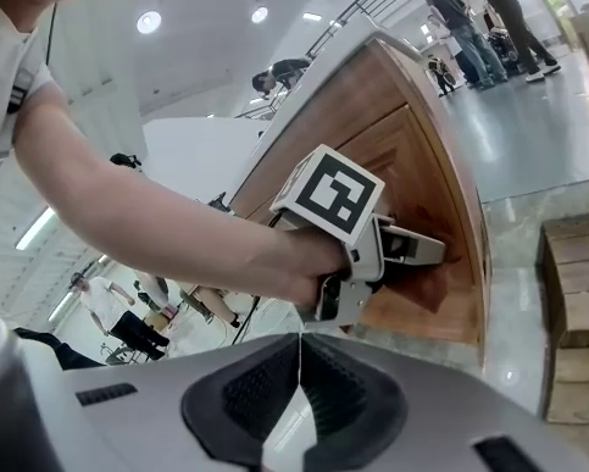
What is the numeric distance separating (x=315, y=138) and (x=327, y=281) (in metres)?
0.195

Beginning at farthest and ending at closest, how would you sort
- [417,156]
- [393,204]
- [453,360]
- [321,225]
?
[453,360] > [393,204] > [417,156] > [321,225]

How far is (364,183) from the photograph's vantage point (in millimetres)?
147

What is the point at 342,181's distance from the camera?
14.7 cm

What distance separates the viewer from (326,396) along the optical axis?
77 mm

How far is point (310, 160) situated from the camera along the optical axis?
0.148 m

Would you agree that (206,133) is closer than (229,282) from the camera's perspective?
No

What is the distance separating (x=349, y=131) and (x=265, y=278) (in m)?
0.200

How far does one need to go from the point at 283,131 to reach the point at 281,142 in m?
0.021

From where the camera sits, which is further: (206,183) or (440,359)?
(206,183)

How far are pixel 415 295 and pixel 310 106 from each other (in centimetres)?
27.8

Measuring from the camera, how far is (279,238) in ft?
0.530

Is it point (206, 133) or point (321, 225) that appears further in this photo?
point (206, 133)

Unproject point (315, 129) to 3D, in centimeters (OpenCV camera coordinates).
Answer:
(2.8, -14.6, 23.5)

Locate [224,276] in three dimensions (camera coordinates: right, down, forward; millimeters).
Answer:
(-60, 34, 151)

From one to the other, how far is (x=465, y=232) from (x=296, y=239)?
0.712 ft

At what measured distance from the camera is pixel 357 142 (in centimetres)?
21.1

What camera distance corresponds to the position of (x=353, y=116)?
0.194 meters

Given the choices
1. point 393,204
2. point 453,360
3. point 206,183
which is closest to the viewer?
point 393,204

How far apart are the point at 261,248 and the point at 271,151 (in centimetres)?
22.4

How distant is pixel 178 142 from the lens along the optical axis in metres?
3.278

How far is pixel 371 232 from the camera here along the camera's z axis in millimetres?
148

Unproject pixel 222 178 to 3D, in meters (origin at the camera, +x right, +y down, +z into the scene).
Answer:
(-1.458, -1.174, 3.565)
